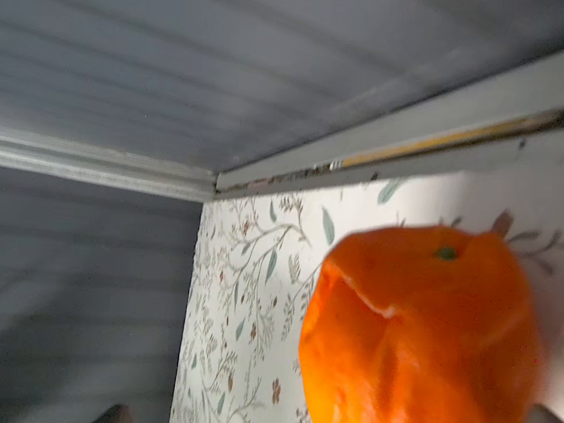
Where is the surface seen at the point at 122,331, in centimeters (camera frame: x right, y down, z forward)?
(-25.5, 18.5, 68.0)

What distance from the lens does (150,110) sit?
363 mm

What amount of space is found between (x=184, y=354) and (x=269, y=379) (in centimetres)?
34.7

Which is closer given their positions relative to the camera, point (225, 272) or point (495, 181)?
point (495, 181)

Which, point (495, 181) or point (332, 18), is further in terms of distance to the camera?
point (332, 18)

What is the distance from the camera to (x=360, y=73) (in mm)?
204

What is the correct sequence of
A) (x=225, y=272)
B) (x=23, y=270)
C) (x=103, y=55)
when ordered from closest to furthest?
(x=103, y=55)
(x=225, y=272)
(x=23, y=270)

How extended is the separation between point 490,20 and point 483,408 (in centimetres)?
12.7

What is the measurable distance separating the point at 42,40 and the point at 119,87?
0.068 meters

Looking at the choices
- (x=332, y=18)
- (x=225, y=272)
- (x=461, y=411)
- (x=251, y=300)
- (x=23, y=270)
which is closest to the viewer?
(x=461, y=411)

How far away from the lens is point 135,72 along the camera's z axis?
27.1 cm

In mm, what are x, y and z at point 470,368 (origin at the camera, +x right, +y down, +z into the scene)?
(48, 37, 92)

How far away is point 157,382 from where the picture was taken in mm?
698

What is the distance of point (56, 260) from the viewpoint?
2.123ft

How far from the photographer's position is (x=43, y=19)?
21.8cm

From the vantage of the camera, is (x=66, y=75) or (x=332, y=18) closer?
(x=332, y=18)

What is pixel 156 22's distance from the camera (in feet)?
0.645

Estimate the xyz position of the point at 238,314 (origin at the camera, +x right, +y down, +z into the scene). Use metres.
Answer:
(-0.042, 0.098, 0.406)

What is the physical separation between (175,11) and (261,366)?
25.7 cm

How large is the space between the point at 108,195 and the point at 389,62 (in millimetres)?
591

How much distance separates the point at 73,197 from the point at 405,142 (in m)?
0.588

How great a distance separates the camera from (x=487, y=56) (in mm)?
160

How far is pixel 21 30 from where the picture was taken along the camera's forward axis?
237 millimetres
